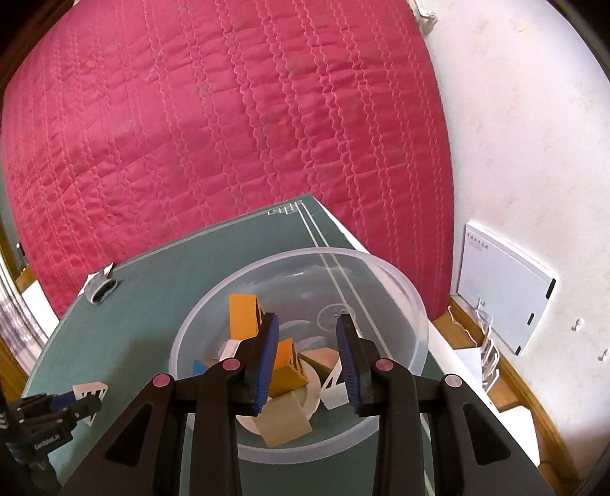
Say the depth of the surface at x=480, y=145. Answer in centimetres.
about 49.5 cm

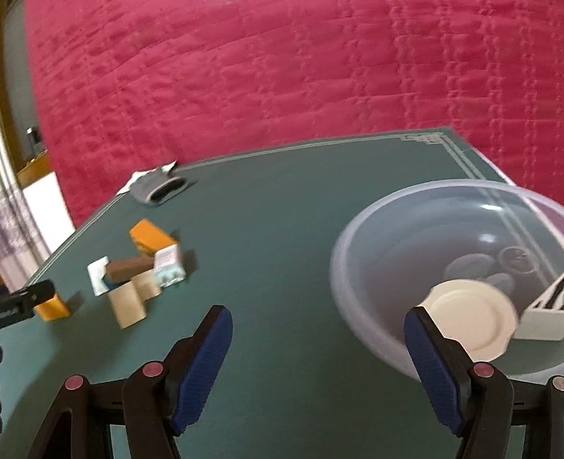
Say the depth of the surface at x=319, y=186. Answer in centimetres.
about 39.9 cm

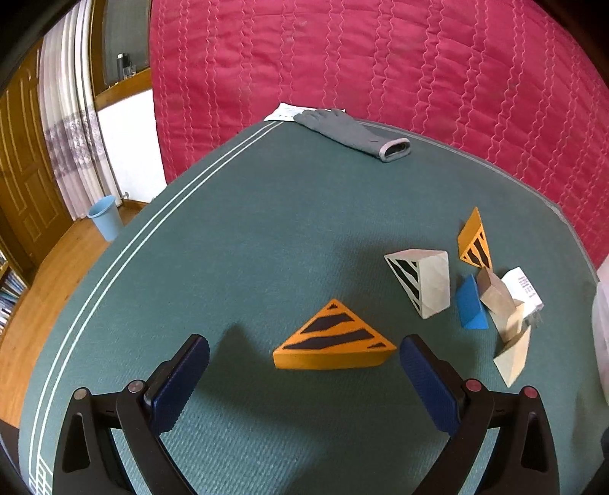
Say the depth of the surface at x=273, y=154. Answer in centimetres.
about 27.9 cm

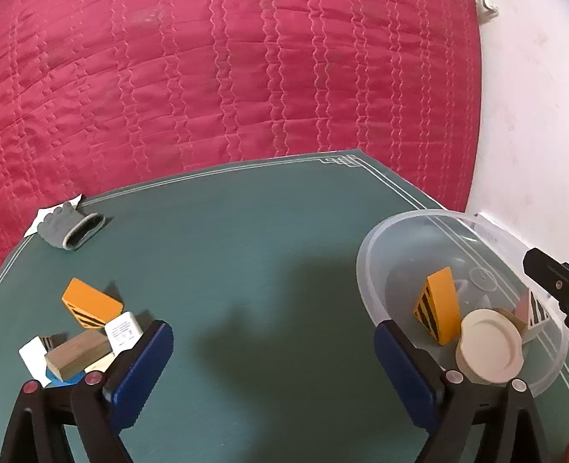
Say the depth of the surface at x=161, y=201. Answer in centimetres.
about 39.6 cm

